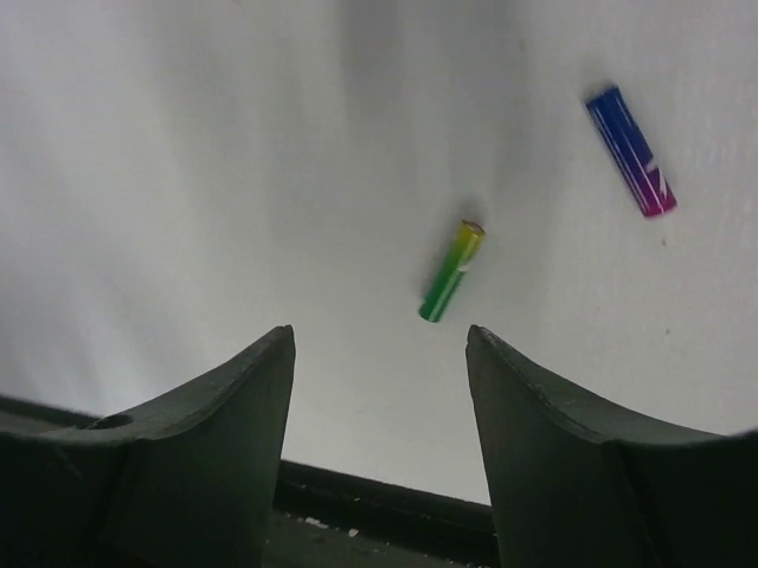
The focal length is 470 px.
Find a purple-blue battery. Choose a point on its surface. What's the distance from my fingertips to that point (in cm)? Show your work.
Where the fingertips would meet: pixel (380, 339), depth ≈ 14.9 cm
Purple-blue battery: pixel (620, 130), depth ≈ 14.4 cm
Ahead = object depth − fingertip depth = 14.4 − 14.9 = -0.5 cm
Right of the fingertips ≈ 7.5 cm
Down from the fingertips ≈ -6.6 cm
Straight-line distance = √(ahead² + right² + down²) = √((-0.5)² + 7.5² + (-6.6)²) = 10.0 cm
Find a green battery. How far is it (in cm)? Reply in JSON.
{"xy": [469, 236], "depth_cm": 17.5}
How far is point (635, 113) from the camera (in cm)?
14.7
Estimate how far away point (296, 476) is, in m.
0.276
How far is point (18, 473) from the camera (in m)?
0.041
